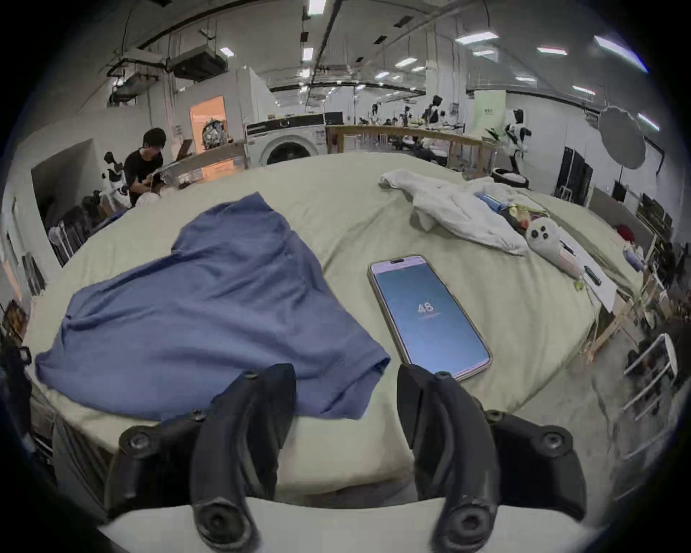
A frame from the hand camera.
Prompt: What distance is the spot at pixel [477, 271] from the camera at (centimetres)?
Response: Approx. 22 cm

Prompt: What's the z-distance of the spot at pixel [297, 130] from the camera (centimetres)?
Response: Approx. 122 cm

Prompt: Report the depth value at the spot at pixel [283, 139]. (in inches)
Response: Approx. 49 in

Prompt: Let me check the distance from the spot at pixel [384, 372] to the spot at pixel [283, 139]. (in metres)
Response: Approx. 1.62 m

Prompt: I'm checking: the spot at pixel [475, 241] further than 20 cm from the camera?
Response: Yep

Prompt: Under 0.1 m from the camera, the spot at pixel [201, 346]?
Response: Nope

